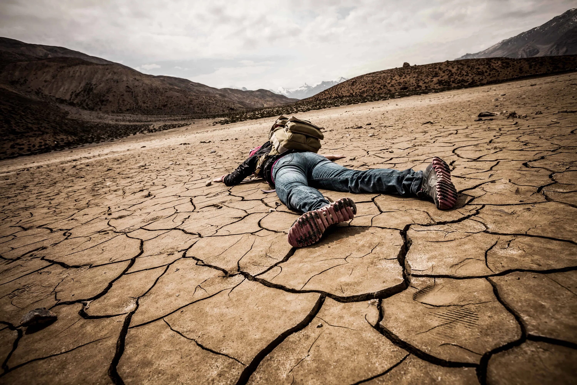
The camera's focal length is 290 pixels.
From where this photo was taken, how far away is the khaki backpack at pixel (x=292, y=138)? Reply in plain English.
Answer:
Maybe 1.532 m.
What is the distance between the hiking boot at pixel (x=319, y=221) and the khaki backpack at pixel (x=292, y=138), measured point to point? Reply in plain English.
Answer:
Close to 0.622 m.
Kindly provide the distance between the denim jeans at pixel (x=334, y=178) and the dark rock at pixel (x=38, y=317). Reply in plain English.
Answer:
1.255 m or so.
Work out how far the surface at (x=302, y=242) is from the camera's viewpoint. Reply in plain English.
Answer:
Depth: 1.069 m.
Compute the depth of the denim jeans in camera coordinates. Reply in plain English.
Answer:
Approximately 1.466 m.
which is deeper the dark rock at pixel (x=38, y=317) or the surface at (x=495, y=325)
Reply in plain English.
Answer:
The dark rock at pixel (x=38, y=317), I'd say.
I'd like the distance from the camera to the hiking boot at pixel (x=319, y=221). Reply in plain English.
Answer:
I'd estimate 1.062 m.
Is the surface at (x=308, y=164) nearer than 3 m to the camera or not?
Answer:
yes
